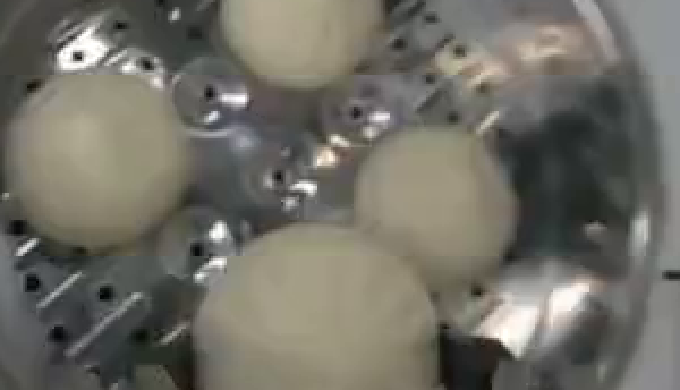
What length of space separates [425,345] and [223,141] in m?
0.174

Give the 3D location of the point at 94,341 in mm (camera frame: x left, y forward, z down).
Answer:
(103, 302, 61)

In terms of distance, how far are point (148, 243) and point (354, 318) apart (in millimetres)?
153

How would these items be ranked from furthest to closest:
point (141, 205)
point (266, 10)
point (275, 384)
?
point (266, 10)
point (141, 205)
point (275, 384)

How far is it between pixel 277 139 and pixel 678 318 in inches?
13.94

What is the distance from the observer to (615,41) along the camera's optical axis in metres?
0.321

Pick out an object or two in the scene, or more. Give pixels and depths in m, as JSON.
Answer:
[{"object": "perforated tray", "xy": [239, 112], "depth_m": 0.343}]

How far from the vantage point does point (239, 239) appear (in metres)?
0.330

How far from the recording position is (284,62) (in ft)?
1.068

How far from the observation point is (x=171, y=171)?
290 millimetres

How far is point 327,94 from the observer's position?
354mm

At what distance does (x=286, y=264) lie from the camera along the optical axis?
199mm

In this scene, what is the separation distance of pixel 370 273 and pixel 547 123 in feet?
0.587

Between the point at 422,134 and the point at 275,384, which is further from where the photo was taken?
the point at 422,134

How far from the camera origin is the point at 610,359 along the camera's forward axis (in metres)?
0.285

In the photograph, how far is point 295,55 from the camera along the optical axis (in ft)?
1.064

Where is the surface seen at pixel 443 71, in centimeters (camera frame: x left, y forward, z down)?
(-5.0, 37.0, -6.1)
